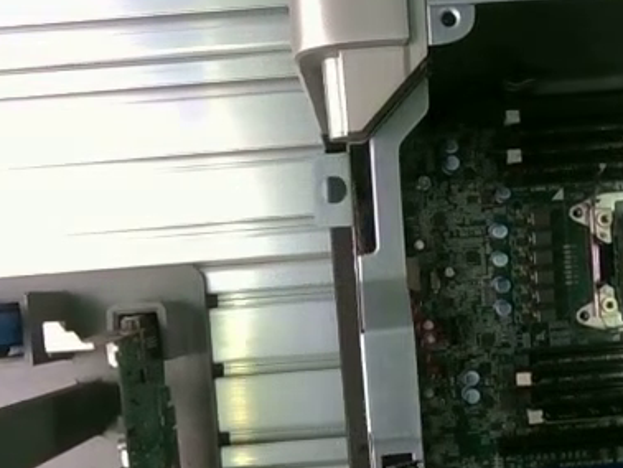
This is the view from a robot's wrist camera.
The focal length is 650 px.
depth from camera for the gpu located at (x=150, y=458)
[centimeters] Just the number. 31.0
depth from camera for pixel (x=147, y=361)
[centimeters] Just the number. 32.0
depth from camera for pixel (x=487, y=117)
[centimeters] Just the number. 34.5
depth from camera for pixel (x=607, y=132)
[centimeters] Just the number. 33.9
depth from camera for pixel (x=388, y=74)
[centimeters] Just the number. 20.8
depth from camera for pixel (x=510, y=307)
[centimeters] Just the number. 33.3
